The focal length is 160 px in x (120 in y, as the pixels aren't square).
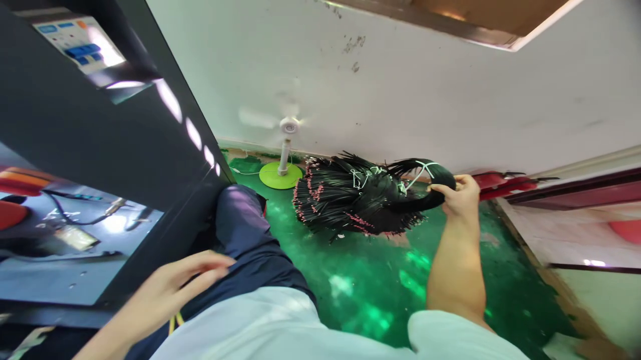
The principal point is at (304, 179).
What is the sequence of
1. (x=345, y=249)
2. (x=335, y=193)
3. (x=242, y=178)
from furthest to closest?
(x=242, y=178) > (x=345, y=249) > (x=335, y=193)

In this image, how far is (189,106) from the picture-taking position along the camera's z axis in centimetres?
30.3

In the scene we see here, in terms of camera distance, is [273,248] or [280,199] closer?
[273,248]

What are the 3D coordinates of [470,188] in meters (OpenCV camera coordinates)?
(0.337, 0.025, 0.322)

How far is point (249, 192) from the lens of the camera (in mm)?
570

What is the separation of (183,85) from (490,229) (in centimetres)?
230.0

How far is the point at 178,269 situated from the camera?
19.3 cm

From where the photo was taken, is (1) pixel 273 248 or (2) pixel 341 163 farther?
(2) pixel 341 163

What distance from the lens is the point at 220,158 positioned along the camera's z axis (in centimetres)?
49.1

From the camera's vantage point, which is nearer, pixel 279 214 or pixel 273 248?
pixel 273 248

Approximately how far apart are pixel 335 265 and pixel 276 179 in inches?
30.76

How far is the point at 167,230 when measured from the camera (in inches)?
13.88

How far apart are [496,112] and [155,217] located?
1461 millimetres

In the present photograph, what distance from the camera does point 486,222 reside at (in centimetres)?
140.8

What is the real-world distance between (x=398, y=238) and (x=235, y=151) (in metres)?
1.432

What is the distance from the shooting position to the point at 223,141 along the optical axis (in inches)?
41.54

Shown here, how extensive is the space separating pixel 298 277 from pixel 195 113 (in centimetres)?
55.9

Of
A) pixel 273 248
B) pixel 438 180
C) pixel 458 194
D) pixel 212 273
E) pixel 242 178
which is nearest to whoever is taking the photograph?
pixel 212 273

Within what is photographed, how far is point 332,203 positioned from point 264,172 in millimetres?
650

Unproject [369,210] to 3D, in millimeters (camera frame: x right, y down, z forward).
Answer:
(263, 167, 651)

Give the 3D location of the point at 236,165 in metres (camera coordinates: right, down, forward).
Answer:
(-0.517, -0.146, 1.194)

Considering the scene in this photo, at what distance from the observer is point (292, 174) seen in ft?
3.800

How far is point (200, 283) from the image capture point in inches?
6.94
